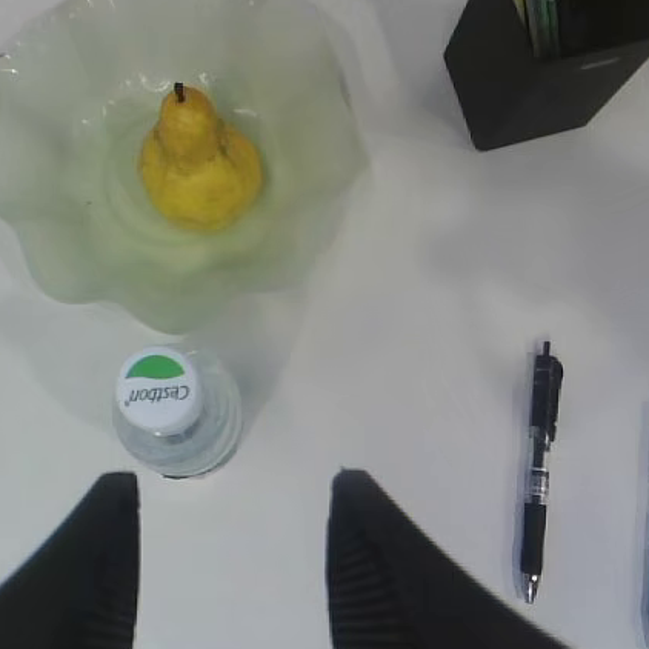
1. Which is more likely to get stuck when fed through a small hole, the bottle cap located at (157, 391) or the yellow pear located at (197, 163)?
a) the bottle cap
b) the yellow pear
b
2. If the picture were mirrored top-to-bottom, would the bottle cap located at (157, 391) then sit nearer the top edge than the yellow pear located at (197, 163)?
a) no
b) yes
b
